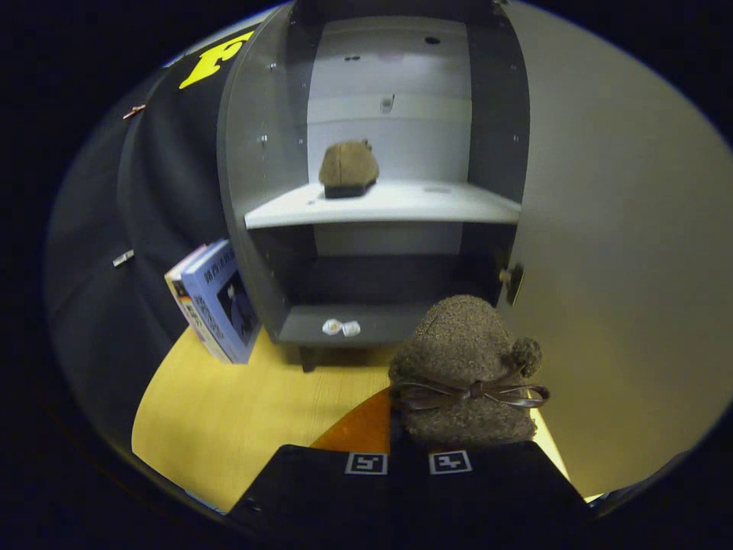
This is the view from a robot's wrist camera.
Q1. The wooden tabletop at (250, 405) closer than the shoe cabinet at (250, 145)? Answer yes or no.
A1. no

Q2. From where the camera is, is the point at (247, 177) the more distant one compared to the point at (435, 151)? Answer yes or no.
A2. no

Q3. In terms of distance to the camera, which is greater: the point at (437, 294) or the point at (407, 323)?
A3. the point at (437, 294)

Q4. Which is more close to camera, the point at (253, 444) or the point at (576, 161)?
A4. the point at (576, 161)

Q5. Give me the range from the camera to the point at (209, 337).
A5. 0.396 m

Q6. What distance is there between the shoe cabinet at (250, 145) and the wooden tabletop at (250, 405)?
A6. 0.450 m

